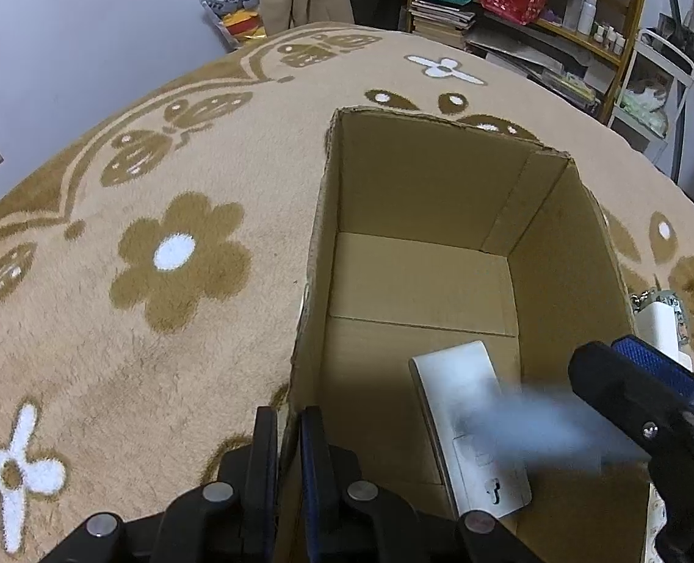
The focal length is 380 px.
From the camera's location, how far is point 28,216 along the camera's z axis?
30.1cm

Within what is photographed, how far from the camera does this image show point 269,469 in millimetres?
83

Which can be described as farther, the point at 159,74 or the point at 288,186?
the point at 159,74

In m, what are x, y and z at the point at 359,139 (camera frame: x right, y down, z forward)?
(0.009, -0.080, 0.202)

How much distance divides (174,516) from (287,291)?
19.2 centimetres

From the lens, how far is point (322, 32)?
0.559m

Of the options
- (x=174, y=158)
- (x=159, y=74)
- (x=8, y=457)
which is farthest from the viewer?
(x=159, y=74)

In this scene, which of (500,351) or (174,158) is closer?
(500,351)

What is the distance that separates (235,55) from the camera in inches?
19.76

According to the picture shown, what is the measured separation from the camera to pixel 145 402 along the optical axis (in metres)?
0.202

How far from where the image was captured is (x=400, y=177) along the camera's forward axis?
0.739 feet

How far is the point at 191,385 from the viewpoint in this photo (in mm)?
211

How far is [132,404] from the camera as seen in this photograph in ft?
0.657

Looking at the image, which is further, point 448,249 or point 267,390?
point 448,249

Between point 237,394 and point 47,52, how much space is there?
1.165 meters

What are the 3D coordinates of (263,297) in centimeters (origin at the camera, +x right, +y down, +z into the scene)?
(-5.5, 1.1, 24.6)

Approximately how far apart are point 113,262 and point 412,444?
257 millimetres

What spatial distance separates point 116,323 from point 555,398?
0.288 m

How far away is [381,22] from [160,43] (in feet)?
2.451

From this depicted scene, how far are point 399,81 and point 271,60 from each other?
19.5 centimetres

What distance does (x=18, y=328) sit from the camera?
22.0 centimetres

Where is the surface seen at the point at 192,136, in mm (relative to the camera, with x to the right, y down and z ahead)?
(-156, -158, 353)

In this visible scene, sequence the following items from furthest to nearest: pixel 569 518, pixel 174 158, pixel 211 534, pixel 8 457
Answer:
pixel 174 158, pixel 8 457, pixel 569 518, pixel 211 534
